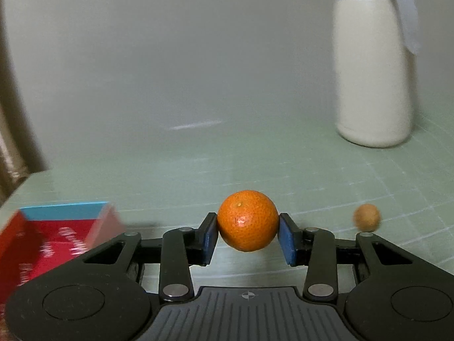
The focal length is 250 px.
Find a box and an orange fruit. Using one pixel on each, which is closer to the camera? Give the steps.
Box: pixel (63, 228), depth ≈ 22.7 cm
Orange fruit: pixel (247, 216), depth ≈ 13.4 cm
Compare the depths: 13.4 < 22.7
Closer: orange fruit
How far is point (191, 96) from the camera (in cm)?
43.8
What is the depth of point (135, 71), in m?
0.416
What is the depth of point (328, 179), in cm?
29.3
